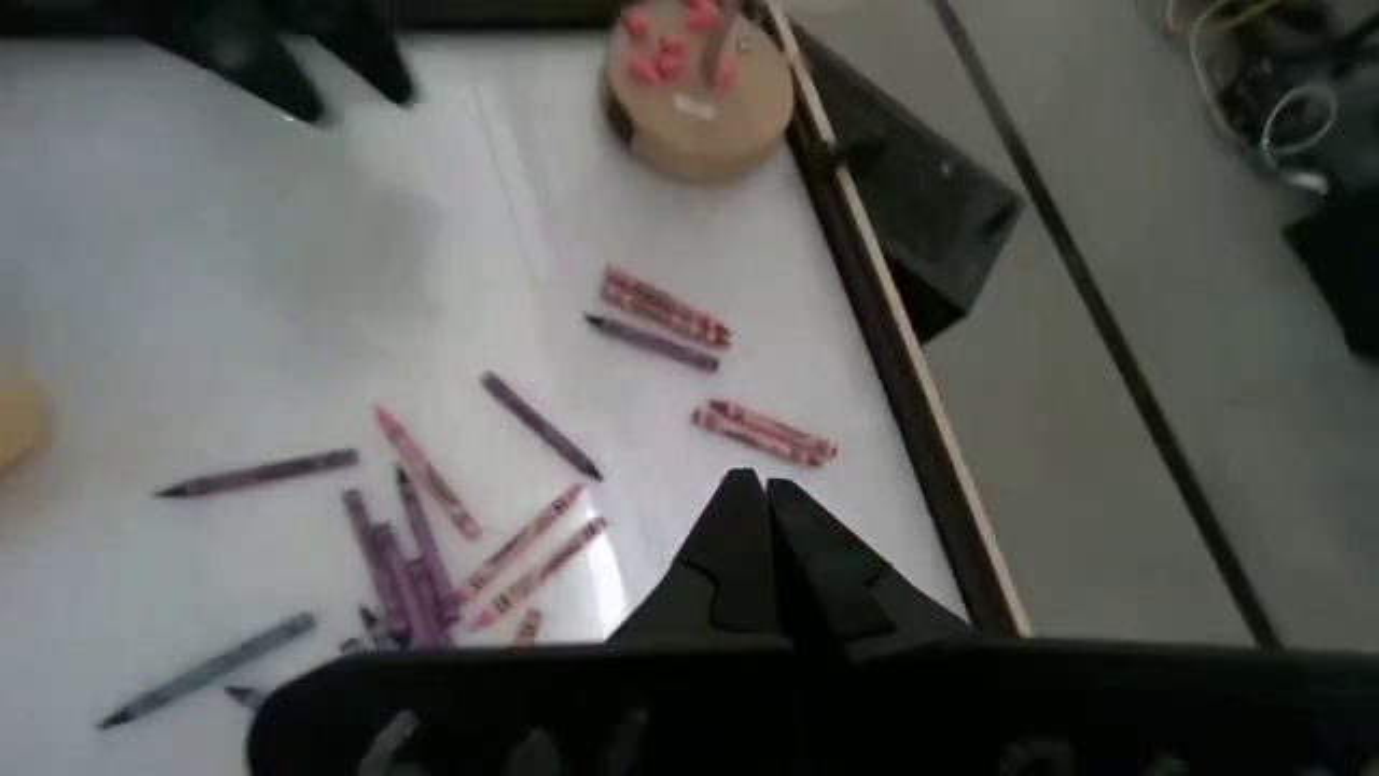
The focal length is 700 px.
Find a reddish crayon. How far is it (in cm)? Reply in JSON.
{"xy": [414, 460], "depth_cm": 40.8}
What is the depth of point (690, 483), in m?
0.45
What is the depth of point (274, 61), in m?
0.31
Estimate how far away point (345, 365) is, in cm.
41.6
